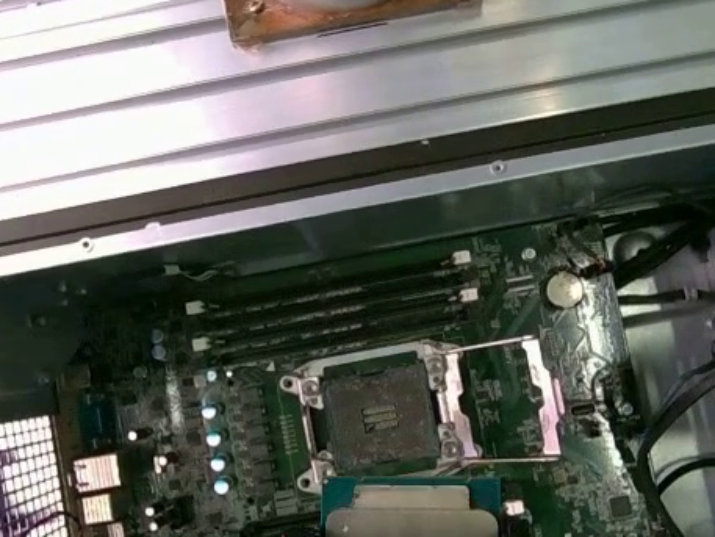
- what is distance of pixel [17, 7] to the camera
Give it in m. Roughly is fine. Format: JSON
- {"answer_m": 0.39}
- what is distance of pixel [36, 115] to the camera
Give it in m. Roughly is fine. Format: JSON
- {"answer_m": 0.38}
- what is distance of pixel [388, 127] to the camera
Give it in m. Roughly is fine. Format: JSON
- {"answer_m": 0.37}
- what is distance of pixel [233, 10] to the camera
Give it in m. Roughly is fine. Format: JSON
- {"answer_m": 0.39}
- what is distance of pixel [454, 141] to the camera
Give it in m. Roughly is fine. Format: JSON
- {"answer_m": 0.21}
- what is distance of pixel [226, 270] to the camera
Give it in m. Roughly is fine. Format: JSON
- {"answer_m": 0.35}
